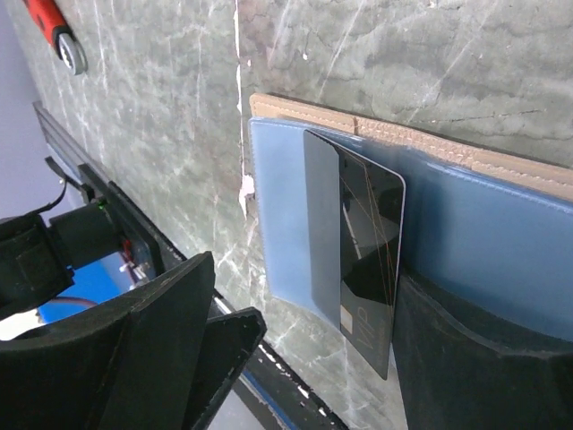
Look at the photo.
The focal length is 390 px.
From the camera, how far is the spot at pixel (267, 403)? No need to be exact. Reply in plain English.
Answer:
From where the picture was taken, the spot at pixel (267, 403) is about 32 cm away.
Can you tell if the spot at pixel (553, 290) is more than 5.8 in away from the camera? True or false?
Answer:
False
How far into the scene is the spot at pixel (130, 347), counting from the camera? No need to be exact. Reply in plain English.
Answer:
The spot at pixel (130, 347) has a depth from the camera of 8 cm.
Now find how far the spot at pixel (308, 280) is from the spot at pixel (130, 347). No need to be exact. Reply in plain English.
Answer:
The actual distance between the spot at pixel (130, 347) and the spot at pixel (308, 280) is close to 10 cm.
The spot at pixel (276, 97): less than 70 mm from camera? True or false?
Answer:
False
